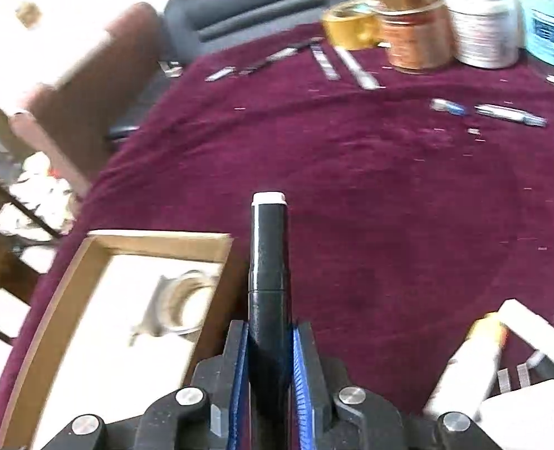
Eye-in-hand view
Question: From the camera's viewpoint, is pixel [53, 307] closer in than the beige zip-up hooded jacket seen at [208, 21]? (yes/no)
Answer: Not in this picture.

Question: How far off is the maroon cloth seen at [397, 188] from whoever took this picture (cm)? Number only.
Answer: 26.8

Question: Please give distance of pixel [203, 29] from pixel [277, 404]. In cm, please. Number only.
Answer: 161.7

